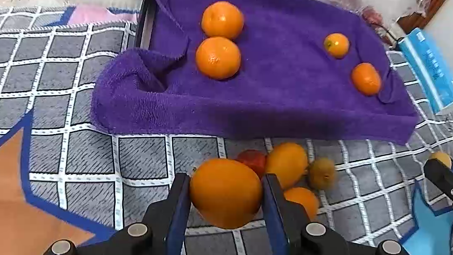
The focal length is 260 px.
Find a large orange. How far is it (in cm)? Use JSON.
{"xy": [226, 192], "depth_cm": 10.6}
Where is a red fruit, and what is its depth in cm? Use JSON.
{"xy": [254, 156], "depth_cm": 19.0}
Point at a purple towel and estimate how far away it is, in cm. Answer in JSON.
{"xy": [289, 90], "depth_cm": 26.1}
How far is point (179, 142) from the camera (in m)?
0.20
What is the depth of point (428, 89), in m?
0.35
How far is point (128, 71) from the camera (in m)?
0.17
